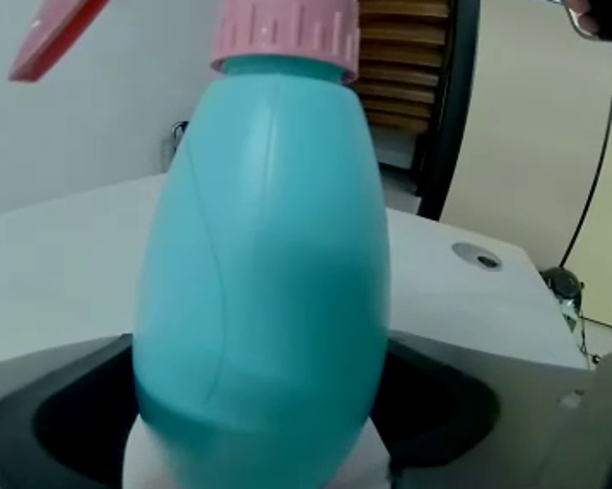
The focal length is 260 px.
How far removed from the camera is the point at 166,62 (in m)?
0.91

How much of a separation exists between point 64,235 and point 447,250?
0.46m

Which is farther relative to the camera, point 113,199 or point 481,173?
point 481,173

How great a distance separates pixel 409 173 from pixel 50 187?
4970 mm

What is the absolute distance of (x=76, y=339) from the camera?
126mm

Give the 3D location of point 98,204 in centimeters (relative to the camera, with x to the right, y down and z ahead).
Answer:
(-29.3, -5.1, 28.8)

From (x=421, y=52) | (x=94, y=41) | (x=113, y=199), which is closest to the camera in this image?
(x=113, y=199)

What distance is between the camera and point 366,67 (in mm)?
2401

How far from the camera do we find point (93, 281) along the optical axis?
17.2 cm

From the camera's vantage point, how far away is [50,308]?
0.14 m

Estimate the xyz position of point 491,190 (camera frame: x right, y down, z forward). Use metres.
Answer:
(1.157, -0.298, 1.451)

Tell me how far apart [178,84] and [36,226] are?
1.17 m

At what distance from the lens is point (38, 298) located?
137 mm

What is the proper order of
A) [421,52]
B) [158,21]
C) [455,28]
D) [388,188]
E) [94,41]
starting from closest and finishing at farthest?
[94,41] < [158,21] < [455,28] < [421,52] < [388,188]

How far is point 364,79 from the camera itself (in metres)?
2.60

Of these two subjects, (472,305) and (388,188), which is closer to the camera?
(472,305)

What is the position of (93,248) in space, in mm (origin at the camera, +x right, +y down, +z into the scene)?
(-215, 10, 208)

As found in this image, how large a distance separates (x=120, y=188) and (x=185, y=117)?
103.9cm

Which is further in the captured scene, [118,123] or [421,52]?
[421,52]

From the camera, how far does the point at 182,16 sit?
0.85 meters

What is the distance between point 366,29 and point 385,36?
183 mm

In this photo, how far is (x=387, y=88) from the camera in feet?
8.54

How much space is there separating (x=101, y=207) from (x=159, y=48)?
1082 millimetres
